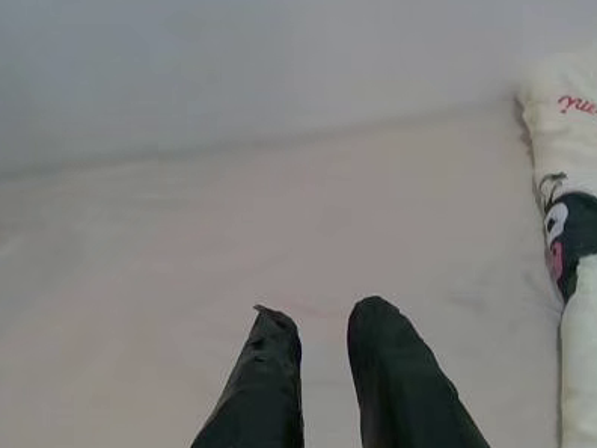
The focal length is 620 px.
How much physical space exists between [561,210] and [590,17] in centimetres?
42.5

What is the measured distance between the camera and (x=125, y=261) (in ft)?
2.840

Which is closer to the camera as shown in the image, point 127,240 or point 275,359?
point 275,359

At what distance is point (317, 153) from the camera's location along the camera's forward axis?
101.9cm

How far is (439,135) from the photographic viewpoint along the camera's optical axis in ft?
3.227

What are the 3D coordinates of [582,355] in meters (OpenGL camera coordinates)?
(0.231, -0.108, -0.513)

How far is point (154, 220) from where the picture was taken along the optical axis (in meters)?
0.942

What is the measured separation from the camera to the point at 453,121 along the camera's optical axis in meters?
1.009

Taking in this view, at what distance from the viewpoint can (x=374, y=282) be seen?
722 mm

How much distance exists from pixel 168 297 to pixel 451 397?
0.734 metres

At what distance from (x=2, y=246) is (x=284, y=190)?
470mm

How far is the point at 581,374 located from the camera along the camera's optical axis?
0.498 metres

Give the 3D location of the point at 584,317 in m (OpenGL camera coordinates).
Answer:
(0.244, -0.081, -0.542)

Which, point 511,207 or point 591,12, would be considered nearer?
point 511,207

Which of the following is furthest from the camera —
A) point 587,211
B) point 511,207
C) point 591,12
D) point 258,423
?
point 591,12

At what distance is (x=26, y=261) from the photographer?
3.037 ft

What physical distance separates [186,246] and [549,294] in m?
0.470

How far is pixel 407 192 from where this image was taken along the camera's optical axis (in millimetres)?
864

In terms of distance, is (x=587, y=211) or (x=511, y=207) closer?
(x=587, y=211)

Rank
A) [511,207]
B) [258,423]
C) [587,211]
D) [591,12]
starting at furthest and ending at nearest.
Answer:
[591,12]
[511,207]
[587,211]
[258,423]

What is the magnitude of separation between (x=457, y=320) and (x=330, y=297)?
0.147m

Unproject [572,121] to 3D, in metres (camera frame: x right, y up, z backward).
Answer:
(0.337, 0.125, -0.799)

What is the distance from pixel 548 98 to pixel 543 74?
62mm
